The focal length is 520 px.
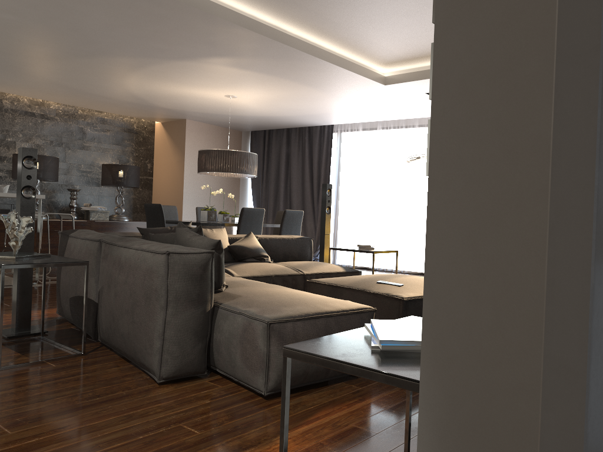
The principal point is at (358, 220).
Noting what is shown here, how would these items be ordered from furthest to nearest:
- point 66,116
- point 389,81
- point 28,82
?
point 66,116 → point 28,82 → point 389,81

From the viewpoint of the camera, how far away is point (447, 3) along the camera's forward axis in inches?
30.2

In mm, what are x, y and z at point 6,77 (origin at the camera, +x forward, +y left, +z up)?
(6639, 4513, 1832)

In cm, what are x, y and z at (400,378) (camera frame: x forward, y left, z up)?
(106, -8, -32)

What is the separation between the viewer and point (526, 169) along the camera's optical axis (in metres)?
0.66

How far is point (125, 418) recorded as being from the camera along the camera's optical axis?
2.17 m

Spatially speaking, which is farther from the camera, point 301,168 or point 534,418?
point 301,168

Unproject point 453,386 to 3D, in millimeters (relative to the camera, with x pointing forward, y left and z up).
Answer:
(739, -136, -236)

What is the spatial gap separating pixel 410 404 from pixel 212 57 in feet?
15.3

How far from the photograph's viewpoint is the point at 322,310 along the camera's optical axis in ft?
8.88

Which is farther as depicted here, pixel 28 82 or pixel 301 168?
pixel 301 168

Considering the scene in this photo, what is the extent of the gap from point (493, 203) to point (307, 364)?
205cm

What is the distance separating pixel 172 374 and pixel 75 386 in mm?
455

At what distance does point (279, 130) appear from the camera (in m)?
9.99

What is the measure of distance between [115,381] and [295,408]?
3.24 feet

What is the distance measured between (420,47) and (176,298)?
3.87m

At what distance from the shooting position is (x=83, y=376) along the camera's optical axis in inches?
106

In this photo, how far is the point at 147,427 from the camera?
209 cm

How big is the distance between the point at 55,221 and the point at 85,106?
1.95 metres

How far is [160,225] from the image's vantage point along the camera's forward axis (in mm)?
6243

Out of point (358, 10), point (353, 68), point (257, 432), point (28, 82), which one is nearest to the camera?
point (257, 432)

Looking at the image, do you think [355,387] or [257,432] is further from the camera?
[355,387]

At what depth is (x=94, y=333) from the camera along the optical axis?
3385 mm
